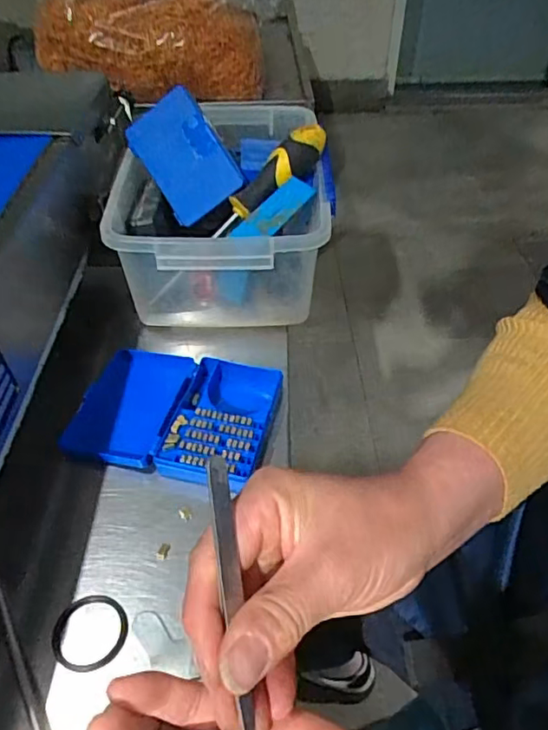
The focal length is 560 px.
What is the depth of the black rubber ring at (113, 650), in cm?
31.7
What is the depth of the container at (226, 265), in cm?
53.5
